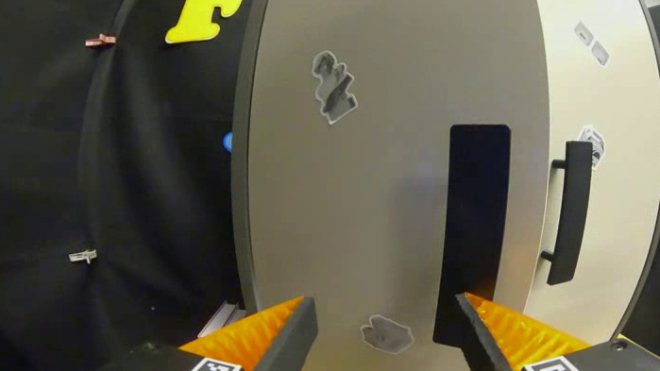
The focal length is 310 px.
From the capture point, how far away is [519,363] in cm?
7.0

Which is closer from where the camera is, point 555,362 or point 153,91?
point 555,362

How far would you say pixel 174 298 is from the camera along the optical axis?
773mm

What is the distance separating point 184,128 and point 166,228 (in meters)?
0.31

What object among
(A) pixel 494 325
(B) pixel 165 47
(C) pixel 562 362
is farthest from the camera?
(B) pixel 165 47

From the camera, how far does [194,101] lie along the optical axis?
0.74m

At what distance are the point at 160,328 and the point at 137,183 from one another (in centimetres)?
52.0

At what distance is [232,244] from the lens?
791 millimetres

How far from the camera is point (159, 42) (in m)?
0.70

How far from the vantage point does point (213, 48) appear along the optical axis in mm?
733

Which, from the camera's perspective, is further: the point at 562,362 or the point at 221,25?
the point at 221,25

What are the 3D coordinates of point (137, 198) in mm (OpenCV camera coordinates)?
(-551, 55, 733)

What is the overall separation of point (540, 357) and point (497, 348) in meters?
0.02

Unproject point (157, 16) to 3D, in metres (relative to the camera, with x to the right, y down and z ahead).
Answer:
(-0.577, -0.560, 0.688)

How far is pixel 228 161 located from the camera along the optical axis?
0.77m

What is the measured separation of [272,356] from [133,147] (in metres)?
0.84

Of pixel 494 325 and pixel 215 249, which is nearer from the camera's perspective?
pixel 494 325

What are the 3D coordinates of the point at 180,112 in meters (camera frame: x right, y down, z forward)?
(-0.419, -0.211, 0.739)

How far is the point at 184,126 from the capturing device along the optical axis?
0.74 metres

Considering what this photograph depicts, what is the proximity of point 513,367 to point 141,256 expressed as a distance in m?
0.93

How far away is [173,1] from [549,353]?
1114 mm

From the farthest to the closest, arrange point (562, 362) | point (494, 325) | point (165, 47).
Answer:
point (165, 47) > point (494, 325) > point (562, 362)

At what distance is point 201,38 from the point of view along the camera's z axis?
72.4 centimetres
